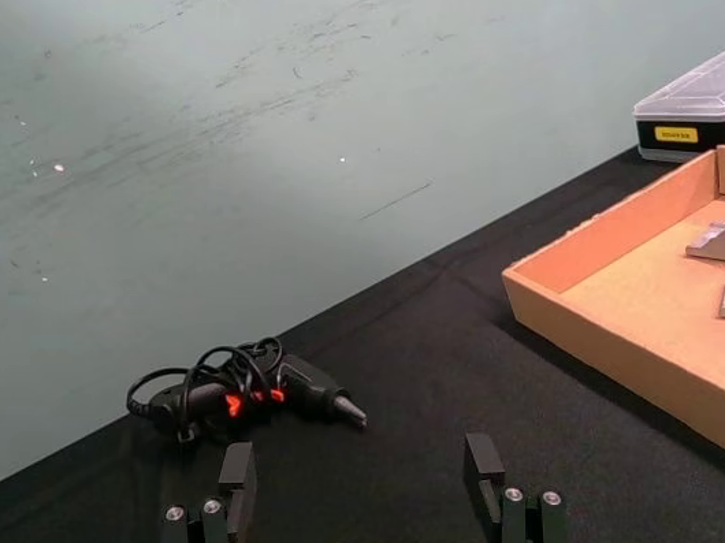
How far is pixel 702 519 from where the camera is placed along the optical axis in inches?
8.92

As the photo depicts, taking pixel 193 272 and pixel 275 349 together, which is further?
pixel 193 272

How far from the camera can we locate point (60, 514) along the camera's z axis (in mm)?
356

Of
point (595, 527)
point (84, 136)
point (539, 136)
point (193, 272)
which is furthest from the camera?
point (539, 136)

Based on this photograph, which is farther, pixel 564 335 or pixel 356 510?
pixel 564 335

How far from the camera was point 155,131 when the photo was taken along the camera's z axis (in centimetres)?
62.4

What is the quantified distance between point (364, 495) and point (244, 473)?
0.144 meters

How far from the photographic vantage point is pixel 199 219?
0.676 m

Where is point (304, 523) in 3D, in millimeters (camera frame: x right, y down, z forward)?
(-31, 133, 289)

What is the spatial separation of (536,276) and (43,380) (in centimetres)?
62.8

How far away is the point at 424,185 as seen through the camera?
77.5 cm

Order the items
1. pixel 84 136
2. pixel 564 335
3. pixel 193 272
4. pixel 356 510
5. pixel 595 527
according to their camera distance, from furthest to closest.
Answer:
pixel 193 272
pixel 84 136
pixel 564 335
pixel 356 510
pixel 595 527

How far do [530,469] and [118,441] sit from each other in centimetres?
29.8

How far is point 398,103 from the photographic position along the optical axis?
2.356ft

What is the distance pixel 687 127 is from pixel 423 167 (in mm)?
361

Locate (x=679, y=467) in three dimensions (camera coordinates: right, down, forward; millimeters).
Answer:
(140, 87, 248)

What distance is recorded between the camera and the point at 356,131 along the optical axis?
711mm

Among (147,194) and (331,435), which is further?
(147,194)

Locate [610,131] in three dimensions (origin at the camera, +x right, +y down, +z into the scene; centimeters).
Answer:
(39.3, -22.1, 85.7)

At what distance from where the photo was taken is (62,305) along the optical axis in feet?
2.146

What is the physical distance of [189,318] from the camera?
2.353 ft

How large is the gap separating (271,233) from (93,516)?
429 mm

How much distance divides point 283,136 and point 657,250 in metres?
0.455
